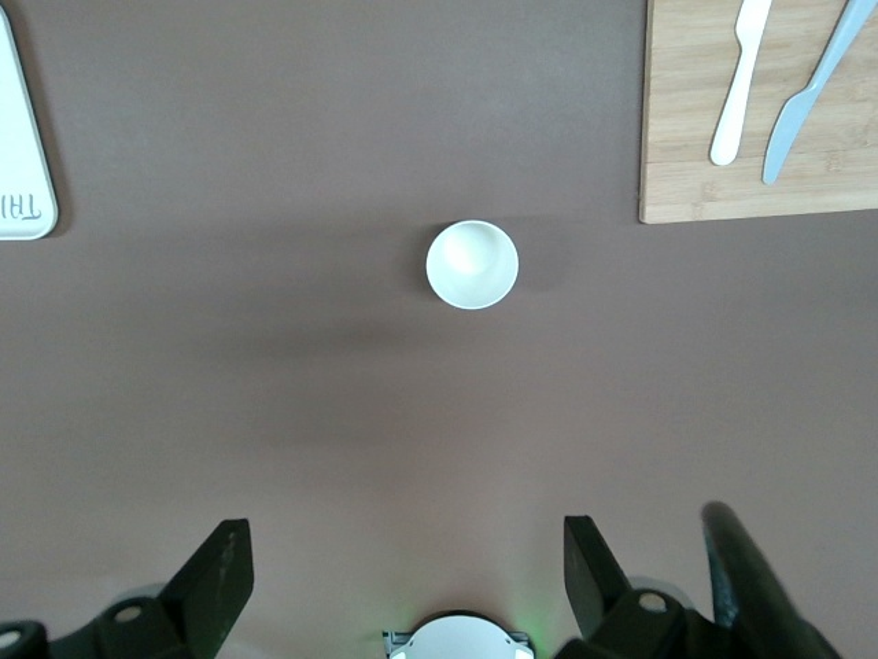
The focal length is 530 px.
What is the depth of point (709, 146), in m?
0.474
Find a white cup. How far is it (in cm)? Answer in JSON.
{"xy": [471, 257], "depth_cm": 50.8}
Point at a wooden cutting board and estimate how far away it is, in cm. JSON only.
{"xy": [830, 168], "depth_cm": 47.8}
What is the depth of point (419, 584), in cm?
66.2
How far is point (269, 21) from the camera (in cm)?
46.1
